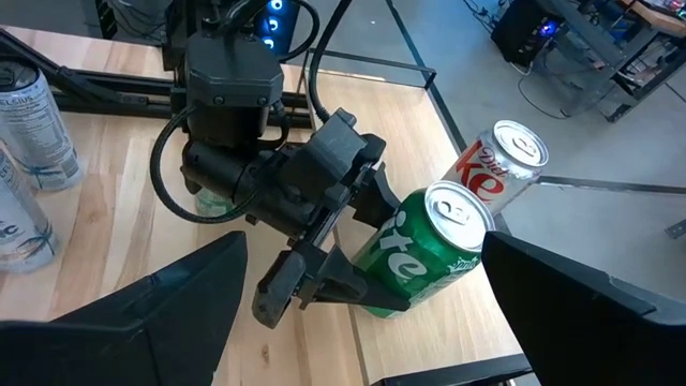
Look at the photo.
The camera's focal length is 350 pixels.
Is the width of the green can @ (x=422, y=251) smaller than 100 mm? True or false?

True

In image coordinates, must the Diet Coke can @ (x=498, y=165) move up or down to reach the green can @ (x=422, y=251)?

Down

Keeping the camera still, which direction would the Diet Coke can @ (x=498, y=165) have to move to be centred left-to-right in the image? Answer left or right.

Left

